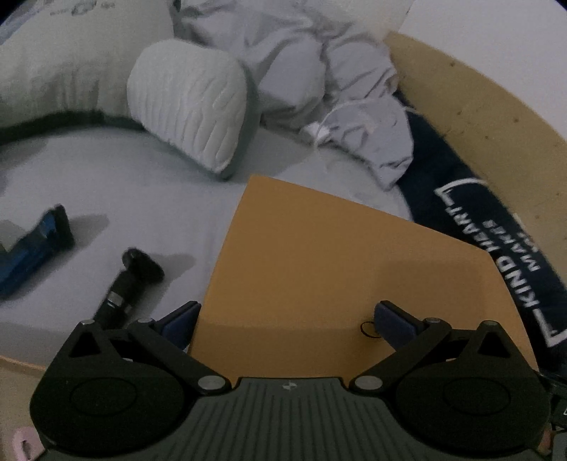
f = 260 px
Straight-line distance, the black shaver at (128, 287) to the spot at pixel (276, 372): 191 mm.
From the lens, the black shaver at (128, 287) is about 223 mm away.
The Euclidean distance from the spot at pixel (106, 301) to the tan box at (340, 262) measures 218 mm.
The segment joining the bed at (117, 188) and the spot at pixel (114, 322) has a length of 212 mm.
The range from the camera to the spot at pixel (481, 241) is 402 mm.
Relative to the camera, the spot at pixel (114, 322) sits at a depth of 200 mm.
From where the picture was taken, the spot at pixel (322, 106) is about 588 mm away.
